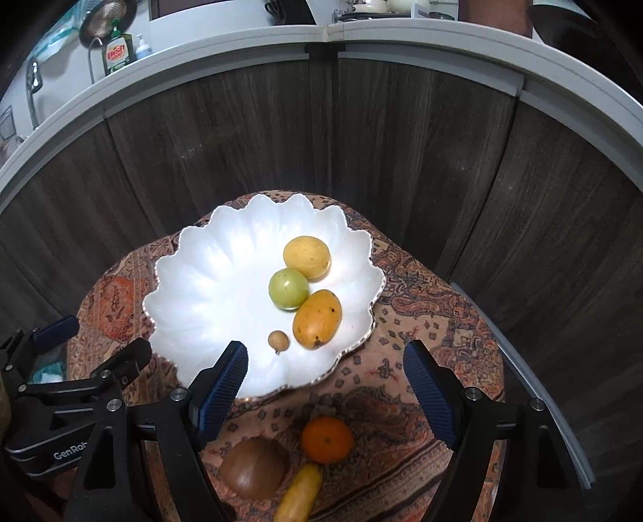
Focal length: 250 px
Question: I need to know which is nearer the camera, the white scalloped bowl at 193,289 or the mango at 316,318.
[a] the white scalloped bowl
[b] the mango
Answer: [b]

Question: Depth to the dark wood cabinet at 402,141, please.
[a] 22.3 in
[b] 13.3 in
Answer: [b]

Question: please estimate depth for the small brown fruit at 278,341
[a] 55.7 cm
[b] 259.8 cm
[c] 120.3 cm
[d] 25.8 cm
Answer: [d]

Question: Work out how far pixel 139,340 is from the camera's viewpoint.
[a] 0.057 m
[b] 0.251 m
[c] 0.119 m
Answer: [c]

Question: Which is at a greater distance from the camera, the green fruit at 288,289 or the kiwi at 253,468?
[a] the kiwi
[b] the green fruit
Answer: [b]

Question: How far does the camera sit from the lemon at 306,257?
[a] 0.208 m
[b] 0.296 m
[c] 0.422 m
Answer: [b]

